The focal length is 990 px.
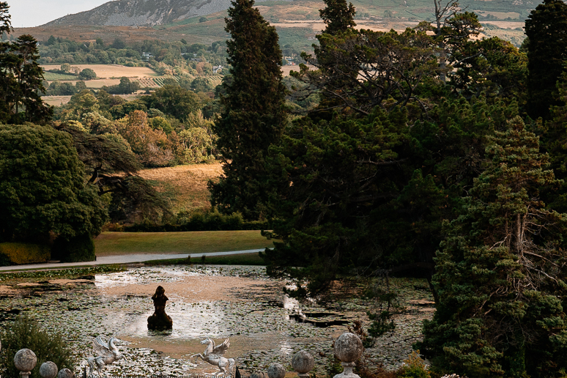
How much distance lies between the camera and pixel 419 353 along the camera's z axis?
126ft

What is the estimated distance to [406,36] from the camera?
58798 mm

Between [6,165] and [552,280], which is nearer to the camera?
[552,280]

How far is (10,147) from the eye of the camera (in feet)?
220

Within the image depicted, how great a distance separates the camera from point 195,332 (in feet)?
148

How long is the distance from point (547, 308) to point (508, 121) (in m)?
8.73

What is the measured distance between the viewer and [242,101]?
259 ft

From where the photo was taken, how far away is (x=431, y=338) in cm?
3476

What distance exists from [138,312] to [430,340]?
63.8 feet

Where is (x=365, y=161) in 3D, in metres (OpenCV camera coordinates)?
(4.01, -1.42, 50.67)

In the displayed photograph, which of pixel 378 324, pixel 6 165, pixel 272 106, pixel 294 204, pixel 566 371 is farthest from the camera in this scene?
pixel 272 106

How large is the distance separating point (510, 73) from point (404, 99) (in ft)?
19.4

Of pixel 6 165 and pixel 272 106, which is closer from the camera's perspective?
pixel 6 165

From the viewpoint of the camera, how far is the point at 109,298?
54147mm

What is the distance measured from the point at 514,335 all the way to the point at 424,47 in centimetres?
2714

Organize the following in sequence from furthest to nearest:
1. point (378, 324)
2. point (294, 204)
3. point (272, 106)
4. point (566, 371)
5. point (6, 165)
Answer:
point (272, 106) > point (6, 165) > point (294, 204) > point (378, 324) > point (566, 371)

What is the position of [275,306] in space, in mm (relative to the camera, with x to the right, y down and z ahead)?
(-490, 6075, 52599)

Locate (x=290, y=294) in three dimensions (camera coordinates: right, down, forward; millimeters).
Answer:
(291, 5872, 56992)

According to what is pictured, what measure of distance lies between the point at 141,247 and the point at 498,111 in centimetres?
3765

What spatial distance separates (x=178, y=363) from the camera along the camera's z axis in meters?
38.3

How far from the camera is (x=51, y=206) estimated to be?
66484 mm

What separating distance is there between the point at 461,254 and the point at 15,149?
39542 millimetres

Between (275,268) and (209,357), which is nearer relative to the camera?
(209,357)
